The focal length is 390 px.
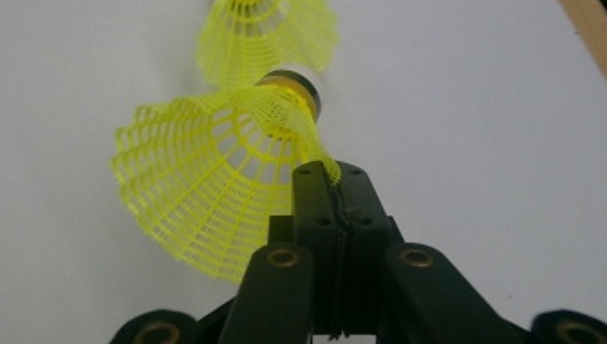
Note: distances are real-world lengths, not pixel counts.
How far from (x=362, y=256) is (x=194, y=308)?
103 millimetres

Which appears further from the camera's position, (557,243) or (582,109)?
(582,109)

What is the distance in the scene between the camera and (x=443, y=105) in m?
0.242

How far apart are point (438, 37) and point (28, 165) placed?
0.796 feet

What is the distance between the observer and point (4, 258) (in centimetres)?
14.3

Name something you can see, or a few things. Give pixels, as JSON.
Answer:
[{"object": "pinched shuttlecock", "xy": [214, 178]}]

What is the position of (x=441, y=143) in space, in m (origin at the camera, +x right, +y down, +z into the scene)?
(0.081, -0.016, 0.231)

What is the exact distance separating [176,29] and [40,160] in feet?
0.295

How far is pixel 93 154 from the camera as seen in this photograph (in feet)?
0.542

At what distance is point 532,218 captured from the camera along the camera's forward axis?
23.6 cm

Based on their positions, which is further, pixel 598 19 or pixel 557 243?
pixel 598 19

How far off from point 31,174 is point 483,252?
22.1 centimetres

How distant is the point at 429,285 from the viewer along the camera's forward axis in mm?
66

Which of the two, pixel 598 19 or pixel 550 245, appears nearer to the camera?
pixel 550 245

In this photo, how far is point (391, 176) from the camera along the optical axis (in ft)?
0.696

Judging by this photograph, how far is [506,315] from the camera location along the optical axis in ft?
0.683

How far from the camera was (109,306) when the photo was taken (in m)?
0.150

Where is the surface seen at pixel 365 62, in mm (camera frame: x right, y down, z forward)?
(37, -65, 233)
